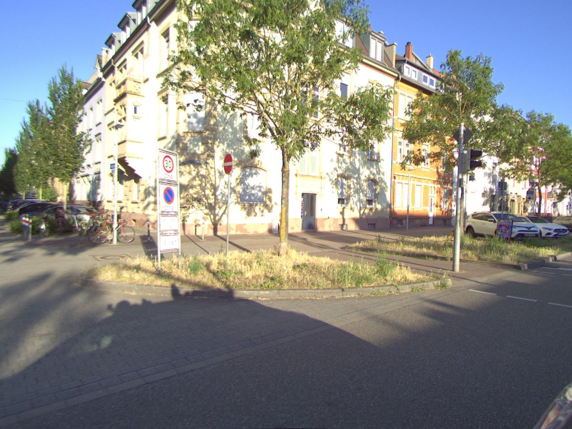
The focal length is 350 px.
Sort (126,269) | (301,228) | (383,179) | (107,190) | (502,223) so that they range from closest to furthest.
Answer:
(126,269) → (502,223) → (301,228) → (383,179) → (107,190)

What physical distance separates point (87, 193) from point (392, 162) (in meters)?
29.5

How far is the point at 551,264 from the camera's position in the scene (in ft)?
35.0

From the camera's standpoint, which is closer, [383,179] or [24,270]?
[24,270]

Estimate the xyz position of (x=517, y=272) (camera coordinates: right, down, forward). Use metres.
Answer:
(5.92, 1.43, 9.01)

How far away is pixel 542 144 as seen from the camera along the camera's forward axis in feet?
84.6

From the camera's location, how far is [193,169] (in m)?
17.9

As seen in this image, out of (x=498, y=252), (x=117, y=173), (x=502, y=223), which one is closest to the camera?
(x=498, y=252)

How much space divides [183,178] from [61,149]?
656 centimetres

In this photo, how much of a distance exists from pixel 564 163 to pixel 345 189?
17.9 m

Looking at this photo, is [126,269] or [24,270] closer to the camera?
[126,269]

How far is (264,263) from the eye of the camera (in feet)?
26.7

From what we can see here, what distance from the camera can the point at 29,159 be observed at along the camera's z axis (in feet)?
88.8

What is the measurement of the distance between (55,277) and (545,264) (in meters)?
13.4

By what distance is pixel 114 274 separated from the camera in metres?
7.37

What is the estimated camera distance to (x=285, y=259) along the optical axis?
9.41 meters

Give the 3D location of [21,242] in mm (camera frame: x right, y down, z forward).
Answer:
(-9496, 986, 12934)

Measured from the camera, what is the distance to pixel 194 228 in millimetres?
18012

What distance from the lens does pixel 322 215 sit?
2317 cm

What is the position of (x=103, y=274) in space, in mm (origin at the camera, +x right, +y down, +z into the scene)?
(-3751, 1191, 7358)

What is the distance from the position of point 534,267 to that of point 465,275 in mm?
3212

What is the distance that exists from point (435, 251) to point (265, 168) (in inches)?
440

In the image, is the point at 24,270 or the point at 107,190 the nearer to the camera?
the point at 24,270
